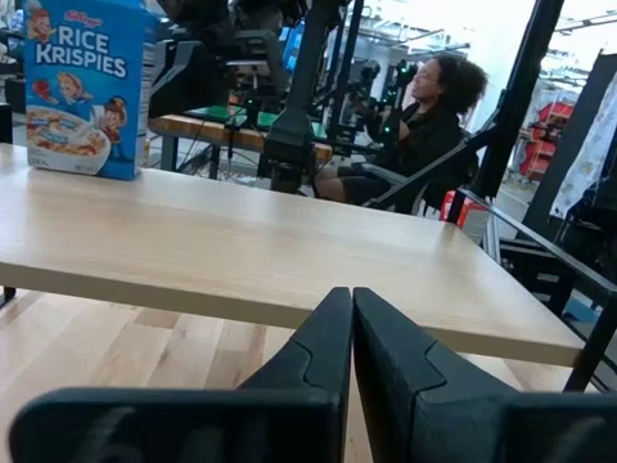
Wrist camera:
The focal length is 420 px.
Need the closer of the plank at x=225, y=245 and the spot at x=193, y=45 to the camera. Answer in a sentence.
That's the plank at x=225, y=245.
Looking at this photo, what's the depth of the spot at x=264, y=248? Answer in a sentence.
I'd say 242 millimetres.
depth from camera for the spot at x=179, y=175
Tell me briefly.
Depth: 357 millimetres.
